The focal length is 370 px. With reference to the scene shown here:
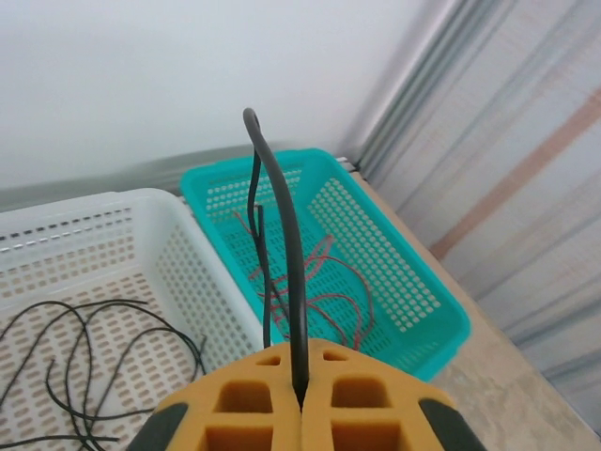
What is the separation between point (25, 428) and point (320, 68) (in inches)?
22.77

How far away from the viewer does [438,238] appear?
755 mm

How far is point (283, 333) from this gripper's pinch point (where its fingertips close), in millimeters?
388

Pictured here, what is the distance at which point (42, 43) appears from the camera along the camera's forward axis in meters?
0.340

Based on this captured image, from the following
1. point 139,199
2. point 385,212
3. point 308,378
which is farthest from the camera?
point 385,212

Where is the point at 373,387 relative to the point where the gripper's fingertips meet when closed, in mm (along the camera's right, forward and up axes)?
(14, -23, 2)

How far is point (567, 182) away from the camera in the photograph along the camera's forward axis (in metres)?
0.567

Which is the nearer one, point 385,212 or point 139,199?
point 139,199

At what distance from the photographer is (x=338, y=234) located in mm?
594

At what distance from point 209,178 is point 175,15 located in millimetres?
185

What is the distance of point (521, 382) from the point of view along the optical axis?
0.579 metres

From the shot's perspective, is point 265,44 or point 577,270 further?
point 577,270

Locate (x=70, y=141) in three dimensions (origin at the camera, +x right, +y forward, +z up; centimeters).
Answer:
(-27.2, 43.6, 9.8)

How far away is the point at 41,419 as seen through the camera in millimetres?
329

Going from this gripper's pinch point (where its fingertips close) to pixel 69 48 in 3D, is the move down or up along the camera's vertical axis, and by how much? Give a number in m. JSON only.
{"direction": "up", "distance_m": 0.206}

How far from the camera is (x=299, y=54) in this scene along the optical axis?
1.757ft

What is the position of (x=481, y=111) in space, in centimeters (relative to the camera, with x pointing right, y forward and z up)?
(32.0, 63.0, 19.4)

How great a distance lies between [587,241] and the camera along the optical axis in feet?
1.866

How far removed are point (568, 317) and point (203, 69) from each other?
2.286 ft

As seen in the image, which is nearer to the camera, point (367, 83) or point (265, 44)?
point (265, 44)

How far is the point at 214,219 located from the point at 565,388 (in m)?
0.682

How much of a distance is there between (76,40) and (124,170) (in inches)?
7.83

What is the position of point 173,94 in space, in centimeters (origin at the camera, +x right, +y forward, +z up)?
(-15.8, 46.5, 16.4)

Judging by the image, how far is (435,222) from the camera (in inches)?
29.59

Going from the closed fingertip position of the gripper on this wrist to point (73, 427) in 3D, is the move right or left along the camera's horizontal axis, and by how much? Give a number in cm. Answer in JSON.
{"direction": "left", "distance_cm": 20.4}

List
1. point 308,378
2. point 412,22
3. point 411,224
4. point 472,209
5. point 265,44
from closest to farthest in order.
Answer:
point 308,378 → point 265,44 → point 412,22 → point 472,209 → point 411,224

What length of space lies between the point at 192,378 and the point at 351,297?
0.260 meters
